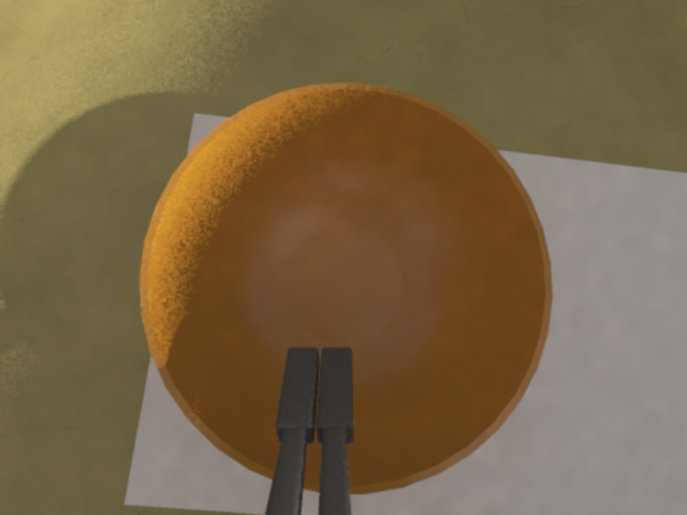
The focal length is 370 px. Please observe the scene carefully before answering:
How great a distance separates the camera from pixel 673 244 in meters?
0.22

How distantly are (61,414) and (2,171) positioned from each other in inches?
5.39

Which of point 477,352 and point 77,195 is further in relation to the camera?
point 77,195

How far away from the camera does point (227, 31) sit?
0.752ft

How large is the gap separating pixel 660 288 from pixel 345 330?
0.19 metres

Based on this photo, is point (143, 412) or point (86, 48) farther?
point (86, 48)

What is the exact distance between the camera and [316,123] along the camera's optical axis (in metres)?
0.17

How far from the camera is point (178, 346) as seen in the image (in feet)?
0.48

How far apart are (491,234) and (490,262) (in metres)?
0.01

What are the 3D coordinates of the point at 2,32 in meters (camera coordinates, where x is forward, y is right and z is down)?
(0.219, -0.202, -0.133)

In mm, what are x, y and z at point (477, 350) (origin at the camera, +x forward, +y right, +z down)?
(171, 62, 43)

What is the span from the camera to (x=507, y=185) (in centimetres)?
16.0

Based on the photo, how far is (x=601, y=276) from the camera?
0.22m

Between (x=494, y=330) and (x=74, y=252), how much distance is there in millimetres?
220

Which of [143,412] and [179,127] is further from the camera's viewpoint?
[179,127]

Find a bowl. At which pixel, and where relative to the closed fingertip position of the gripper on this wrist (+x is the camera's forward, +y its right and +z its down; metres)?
[348,265], offset (0.072, 0.011, -0.031)

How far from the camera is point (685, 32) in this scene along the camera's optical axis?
0.25 metres

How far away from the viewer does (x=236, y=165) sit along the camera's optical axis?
0.17m
